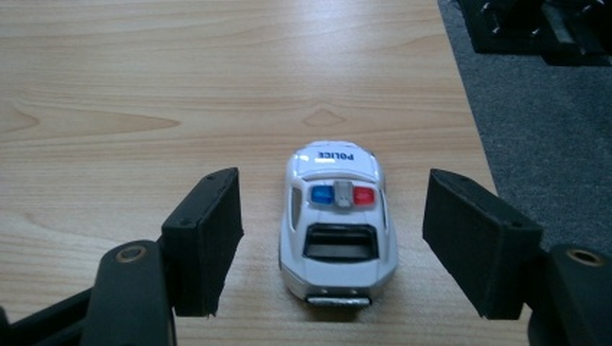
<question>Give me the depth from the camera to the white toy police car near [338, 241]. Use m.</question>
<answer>0.101</answer>
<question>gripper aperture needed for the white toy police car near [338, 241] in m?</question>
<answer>0.037</answer>
